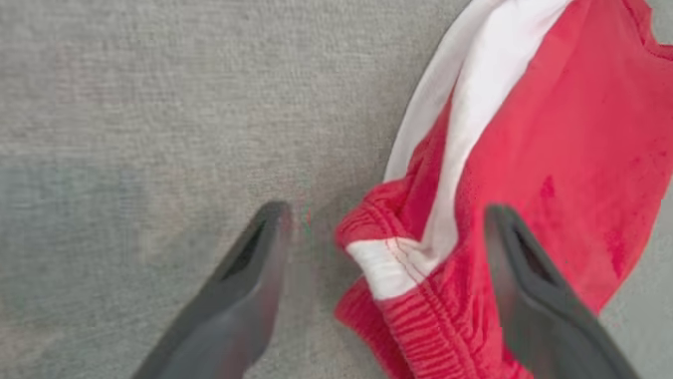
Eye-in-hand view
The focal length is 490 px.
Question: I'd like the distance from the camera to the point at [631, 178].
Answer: Approx. 28.6 centimetres

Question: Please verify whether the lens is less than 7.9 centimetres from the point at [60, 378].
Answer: No

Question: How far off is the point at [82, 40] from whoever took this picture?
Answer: Approx. 15.5 centimetres

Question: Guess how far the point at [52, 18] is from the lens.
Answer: Approx. 15.1 centimetres

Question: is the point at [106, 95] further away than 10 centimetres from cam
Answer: Yes

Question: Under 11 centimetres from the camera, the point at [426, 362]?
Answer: No

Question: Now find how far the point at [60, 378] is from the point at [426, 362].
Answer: Approx. 10.8 centimetres

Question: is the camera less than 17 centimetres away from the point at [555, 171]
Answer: No

